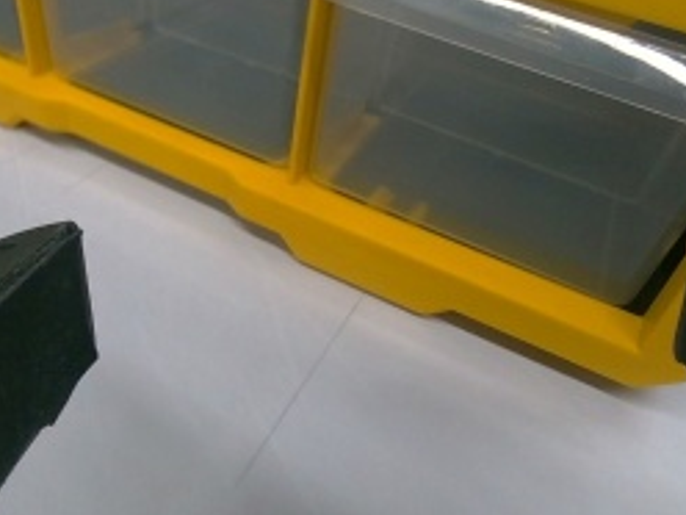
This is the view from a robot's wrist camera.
Operator: Distance of the spot at column 396, row 134 from the lens, in centimetres? Return JSON.
Robot: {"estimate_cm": 18.5}
Operator: Distance of the spot at column 554, row 341 from the lens, in centimetres? Return JSON.
Robot: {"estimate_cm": 18.6}
Operator: Distance of the spot at column 455, row 139 from the lens, in centimetres? Return JSON.
Robot: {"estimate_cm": 17.7}
Operator: Distance of the spot at column 645, row 261 from the lens, in centimetres? Return JSON.
Robot: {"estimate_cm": 17.3}
Operator: Distance of the spot at column 183, row 317 from the lens, in centimetres? Return JSON.
Robot: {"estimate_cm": 19.1}
Operator: Distance of the spot at column 211, row 189 from the lens, in centimetres? Return JSON.
Robot: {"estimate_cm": 22.1}
